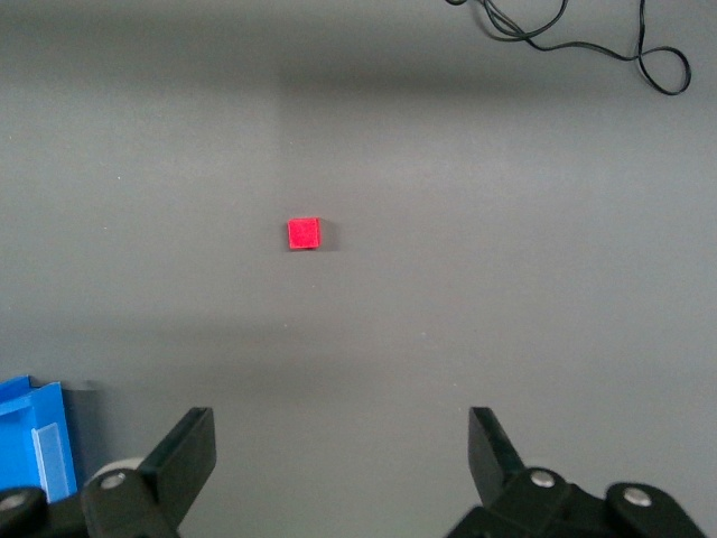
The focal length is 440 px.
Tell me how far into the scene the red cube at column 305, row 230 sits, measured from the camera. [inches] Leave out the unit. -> 21.9
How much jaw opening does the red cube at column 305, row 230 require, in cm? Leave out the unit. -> 4.1
